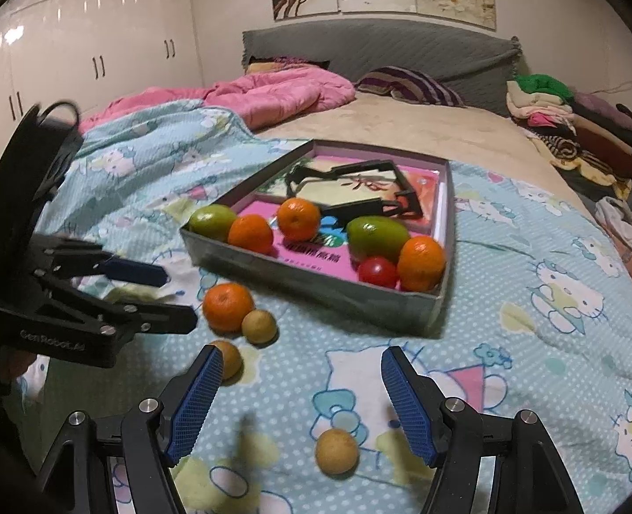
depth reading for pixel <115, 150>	363 millimetres
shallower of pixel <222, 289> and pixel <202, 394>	pixel <202, 394>
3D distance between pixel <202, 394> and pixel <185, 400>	13 millimetres
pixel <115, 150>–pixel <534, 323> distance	615 millimetres
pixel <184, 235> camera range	225 millimetres
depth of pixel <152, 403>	66 millimetres
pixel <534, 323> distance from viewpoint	157 millimetres
